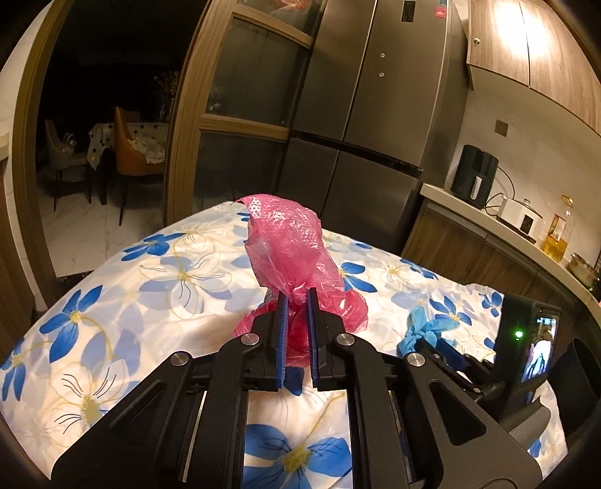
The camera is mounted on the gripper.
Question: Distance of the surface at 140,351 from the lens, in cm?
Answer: It's about 13.7 cm away.

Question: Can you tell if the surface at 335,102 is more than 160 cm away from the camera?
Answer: No

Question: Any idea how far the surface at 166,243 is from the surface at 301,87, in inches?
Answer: Approximately 45.4 in.

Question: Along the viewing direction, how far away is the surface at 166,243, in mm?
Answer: 288 mm or so.

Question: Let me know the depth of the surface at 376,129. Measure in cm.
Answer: Its depth is about 80.3 cm.

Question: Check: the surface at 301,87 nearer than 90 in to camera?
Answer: Yes

